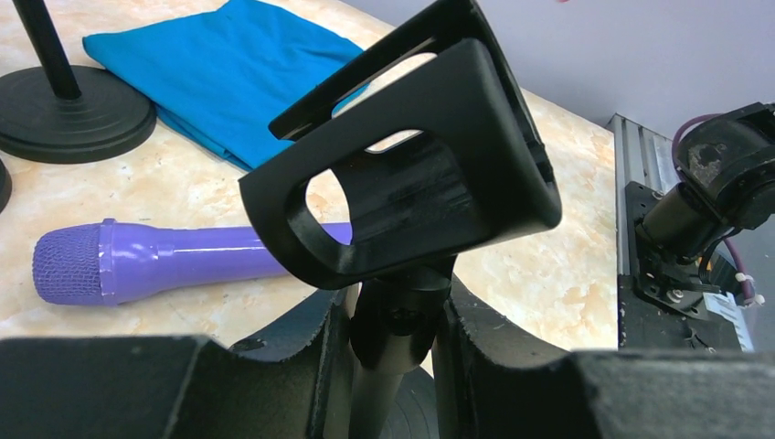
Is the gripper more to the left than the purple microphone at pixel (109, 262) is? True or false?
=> false
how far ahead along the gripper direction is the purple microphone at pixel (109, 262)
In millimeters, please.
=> 32 mm
